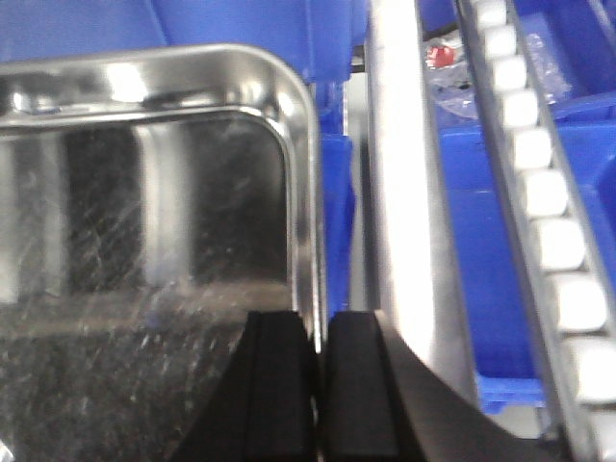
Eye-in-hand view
distance from camera to the surface at x=266, y=213? Measure in m. Return JSON.
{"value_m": 0.185}

Is it the steel rail at x=404, y=192 or the silver tray at x=145, y=192 that's farther from the camera? Return JSON.
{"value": "steel rail"}

Does the surface at x=238, y=439 lie farther from the camera than the surface at x=115, y=185? Return JSON.
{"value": false}

quick q: the surface at x=316, y=130 farther from cam than the surface at x=208, y=430? Return JSON.
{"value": true}

what is distance of the surface at x=177, y=192 to the camera
Measure in m. Return JSON.
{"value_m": 0.200}

